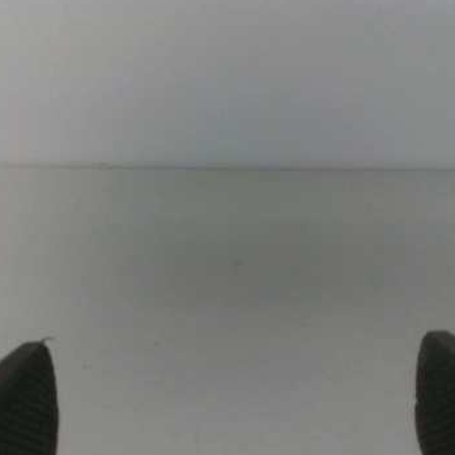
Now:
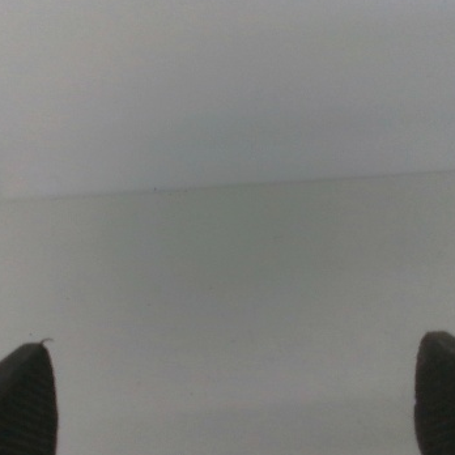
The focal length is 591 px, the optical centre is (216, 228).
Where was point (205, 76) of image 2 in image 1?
[167, 52]
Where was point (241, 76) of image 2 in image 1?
[210, 56]
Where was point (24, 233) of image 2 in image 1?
out of view
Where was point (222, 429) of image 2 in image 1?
out of view
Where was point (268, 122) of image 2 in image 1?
[237, 106]
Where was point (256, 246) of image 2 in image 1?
[209, 270]
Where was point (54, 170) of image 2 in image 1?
out of view
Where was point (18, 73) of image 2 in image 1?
out of view
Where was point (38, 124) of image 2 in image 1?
out of view
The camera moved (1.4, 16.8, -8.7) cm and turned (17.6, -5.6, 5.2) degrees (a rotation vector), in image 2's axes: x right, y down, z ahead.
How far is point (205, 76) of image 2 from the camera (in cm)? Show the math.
In image 1: (167, 52)
Lens distortion: small
With the camera's turn undone = (167, 52) rotated by (-17.6, 5.6, -5.2) degrees = (219, 241)
Parallax in y = 241 - 76 = 165 px
Pixels from centre = 241 - 228 = 13 px
Depth = (focal length · move down - pixels from centre · move ahead) / parallax = (591 · 16.8 - 13 · (-8.7)) / 165 = (9928.8 - (-113.1)) / 165 = 10041.9 / 165 = 60.9 cm
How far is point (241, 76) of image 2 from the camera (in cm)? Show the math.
In image 1: (210, 56)
Lens distortion: small
With the camera's turn undone = (210, 56) rotated by (-17.6, 5.6, -5.2) degrees = (260, 240)
Parallax in y = 240 - 76 = 164 px
Pixels from centre = 240 - 228 = 12 px
Depth = (focal length · move down - pixels from centre · move ahead) / parallax = (591 · 16.8 - 12 · (-8.7)) / 164 = (9928.8 - (-104.4)) / 164 = 10033.2 / 164 = 61.2 cm
